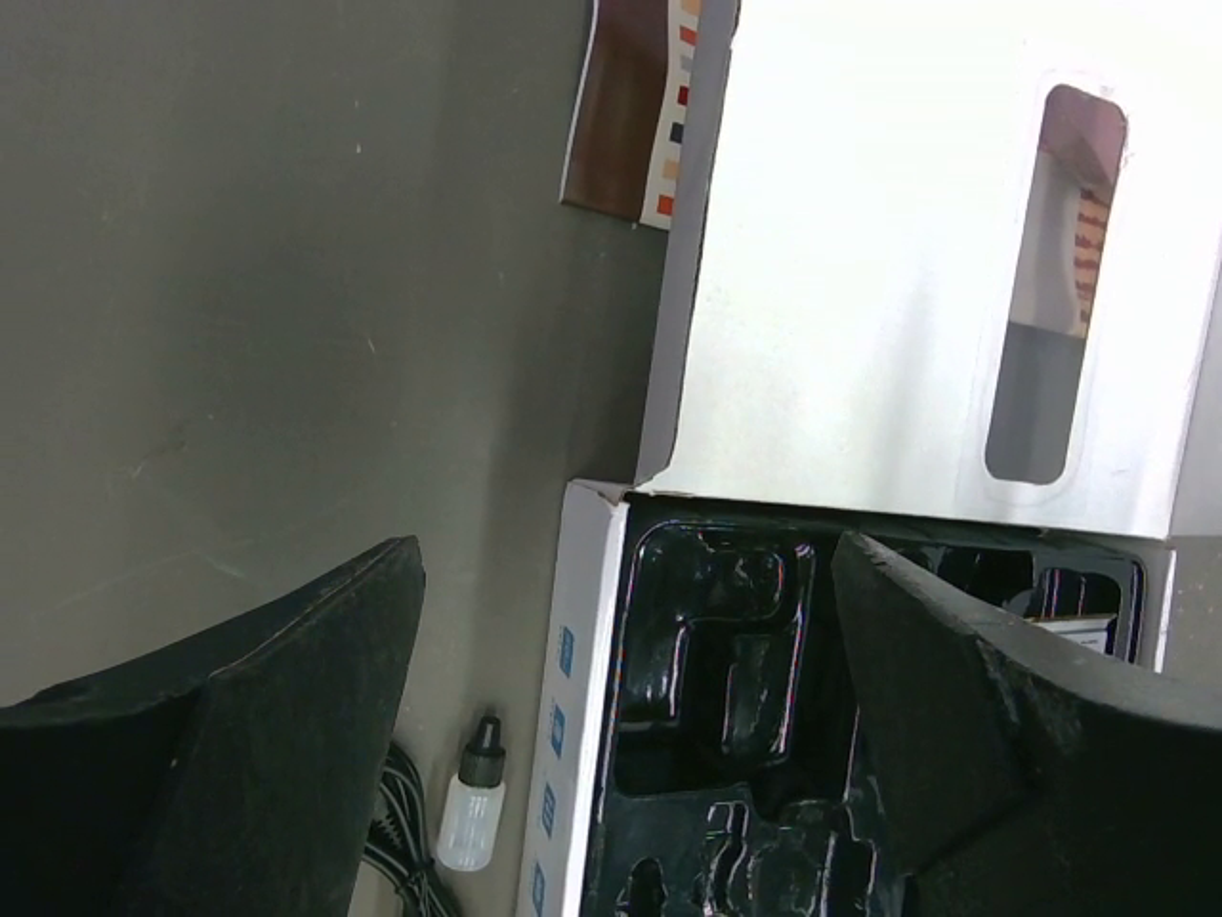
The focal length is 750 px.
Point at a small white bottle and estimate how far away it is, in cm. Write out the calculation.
Pixel: (478, 788)
Endpoints: (461, 869), (490, 717)
Size in the image = √((490 − 461)² + (869 − 717)²) = 155 px
Physical size ≈ 5.4 cm
Depth = focal length × physical size / size in the image = 750 × 5.4 / 155 = 26.1 cm
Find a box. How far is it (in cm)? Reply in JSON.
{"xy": [846, 363], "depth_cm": 25.7}
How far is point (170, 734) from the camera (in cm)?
6.8
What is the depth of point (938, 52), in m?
0.257
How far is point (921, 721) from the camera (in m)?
0.104
